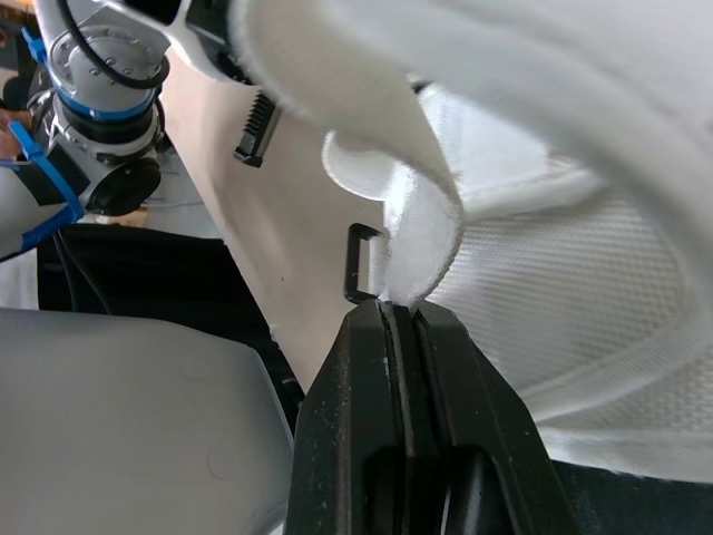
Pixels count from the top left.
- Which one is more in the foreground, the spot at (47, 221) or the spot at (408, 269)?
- The spot at (408, 269) is nearer.
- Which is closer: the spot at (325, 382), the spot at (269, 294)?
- It looks like the spot at (325, 382) is nearer.
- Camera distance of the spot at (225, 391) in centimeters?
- The camera is 27.6 cm from the spot at (225, 391).
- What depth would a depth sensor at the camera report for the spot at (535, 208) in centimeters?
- It's roughly 11.1 cm from the lens.
